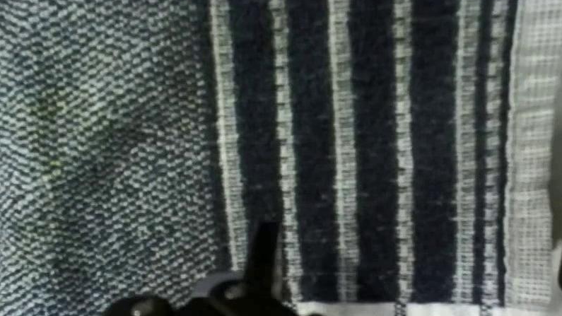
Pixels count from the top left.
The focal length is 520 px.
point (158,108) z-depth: 0.183 metres.
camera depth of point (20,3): 0.192 metres.
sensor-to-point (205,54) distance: 0.178 metres.
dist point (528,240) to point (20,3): 0.189 metres.
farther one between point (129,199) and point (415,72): Point (129,199).
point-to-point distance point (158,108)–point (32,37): 0.050 metres.
